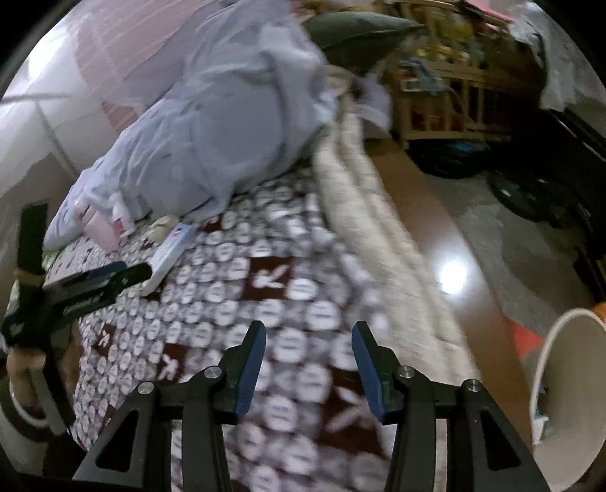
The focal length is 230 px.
**How far is the spot at (x=403, y=326) from where the picture was taken?**
Roughly 126 millimeters.

**So which is further, the spot at (x=127, y=146) or the spot at (x=300, y=295)?**
The spot at (x=127, y=146).

**For this photo, is the spot at (x=445, y=318) or the spot at (x=130, y=201) closer to the camera?**
the spot at (x=445, y=318)

**How far into the scene is the spot at (x=221, y=108), counting from the camera?**
220 millimeters from the camera.

**Is the separation between the spot at (x=158, y=106) and the camera under 200 millimeters? Answer yes or no.**
no

